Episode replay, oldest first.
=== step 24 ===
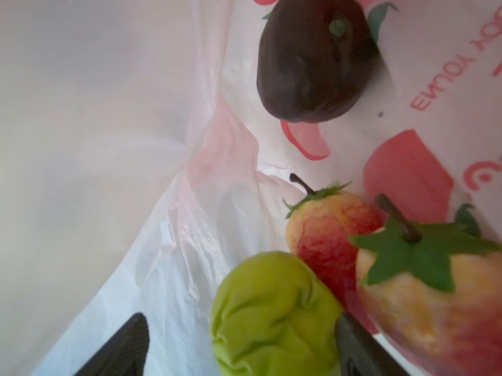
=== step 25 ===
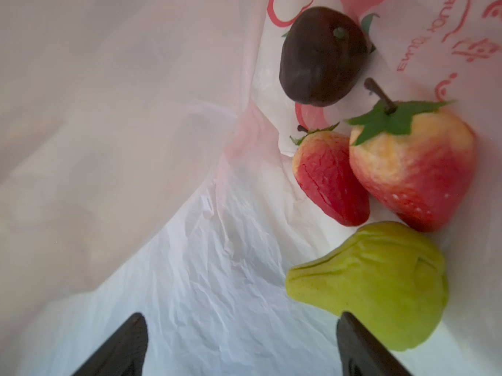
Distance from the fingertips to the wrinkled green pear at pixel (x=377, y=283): 7.2 centimeters.
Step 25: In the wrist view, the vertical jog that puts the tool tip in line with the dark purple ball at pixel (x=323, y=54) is 8.6 centimeters up.
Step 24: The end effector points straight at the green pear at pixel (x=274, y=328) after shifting 1.4 centimeters to the right and 0.4 centimeters down.
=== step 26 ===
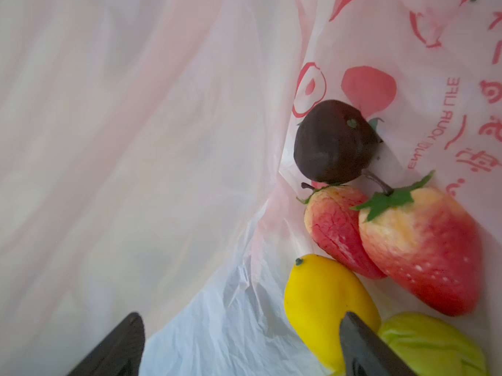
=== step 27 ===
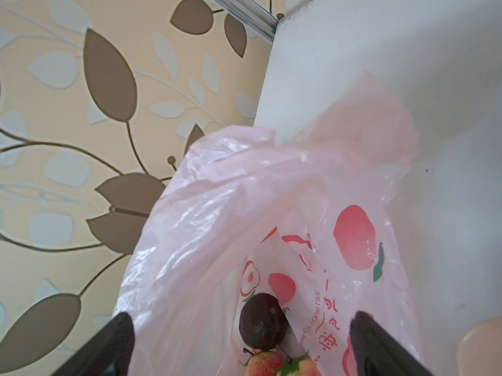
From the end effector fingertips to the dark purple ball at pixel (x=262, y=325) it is 23.6 centimeters.
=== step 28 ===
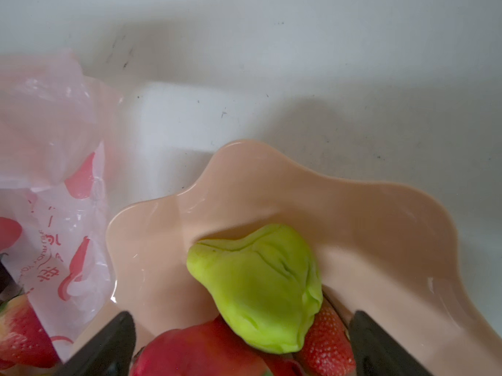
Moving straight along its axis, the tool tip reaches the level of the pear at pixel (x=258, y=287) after 2.9 centimeters.
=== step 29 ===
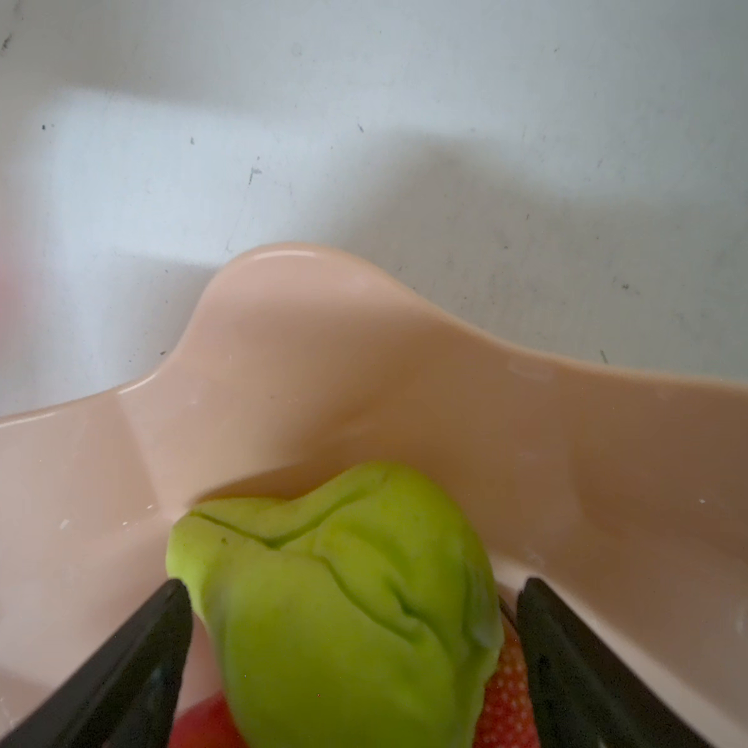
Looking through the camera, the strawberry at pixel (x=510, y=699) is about 10.6 centimeters away.
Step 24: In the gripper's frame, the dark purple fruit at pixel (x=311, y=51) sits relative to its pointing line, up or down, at 8.8 centimeters up.
